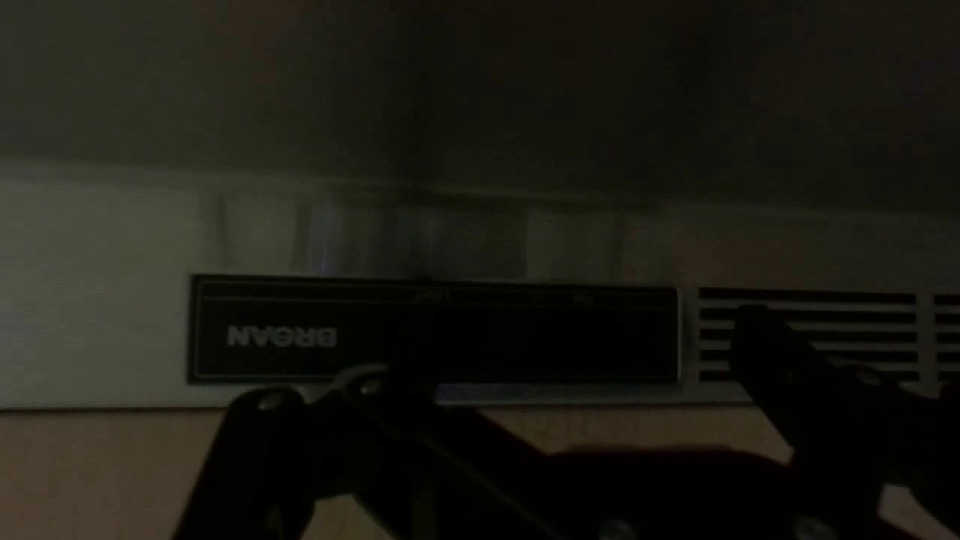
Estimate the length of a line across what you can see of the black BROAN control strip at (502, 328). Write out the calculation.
True size ~ 14.5 cm
Edge pixels: (190, 328), (679, 328)
Size in pixels = 679 - 190 = 489 px
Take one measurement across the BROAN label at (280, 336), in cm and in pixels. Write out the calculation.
True size ~ 3.0 cm
Edge pixels: (226, 336), (337, 337)
Size in pixels = sqrt((337 - 226)**2 + (337 - 336)**2) = 111 px
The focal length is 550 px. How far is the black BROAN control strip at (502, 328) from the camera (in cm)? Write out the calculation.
Distance from the camera = focal length * true size / size in pixels = 550 * 14.5 / 489 = 16.3 cm
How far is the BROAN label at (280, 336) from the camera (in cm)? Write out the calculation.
Distance from the camera = focal length * true size / size in pixels = 550 * 3.0 / 111 = 14.9 cm
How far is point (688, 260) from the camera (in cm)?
17.5
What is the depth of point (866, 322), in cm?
18.6
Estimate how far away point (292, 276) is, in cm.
15.6
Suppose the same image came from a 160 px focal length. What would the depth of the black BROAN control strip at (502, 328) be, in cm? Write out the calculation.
Distance from the camera = focal length * true size / size in pixels = 160 * 14.5 / 489 = 4.7 cm
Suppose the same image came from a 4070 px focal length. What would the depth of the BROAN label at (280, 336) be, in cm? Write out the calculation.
Distance from the camera = focal length * true size / size in pixels = 4070 * 3.0 / 111 = 110.0 cm
